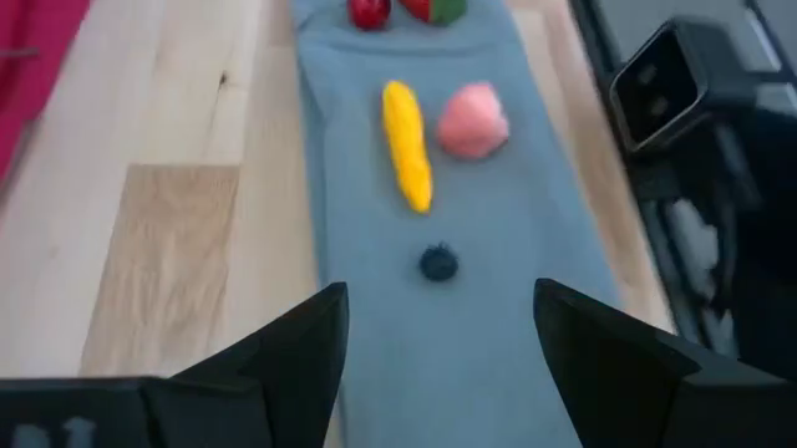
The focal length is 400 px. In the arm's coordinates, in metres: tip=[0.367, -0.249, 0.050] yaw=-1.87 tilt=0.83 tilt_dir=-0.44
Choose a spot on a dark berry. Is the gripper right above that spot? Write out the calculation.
Dark berry: pixel (437, 263)
Going straight down, the gripper lands at: (410, 334)
Error right in the image ≈ 0.010 m
Error up in the image ≈ 0.027 m
Image right, in the arm's axes = (cos(yaw), sin(yaw)) = (cos(-1.87), sin(-1.87)) = (-0.295, -0.956)
Image up, in the arm's axes = (-sin(yaw), cos(yaw)) = (0.956, -0.295)
Move = error right × image right + error up × image up = 0.010 × (-0.295, -0.956) + 0.027 × (0.956, -0.295) = (0.023, -0.018) m
Target = tip + move = (0.367, -0.249) + (0.023, -0.018) = (0.390, -0.267) m
Distance to move = √(0.023² + (-0.018)²) = 0.029 m
Lined up (within 0.02 m)? 0.029 ≥ 0.02, so no
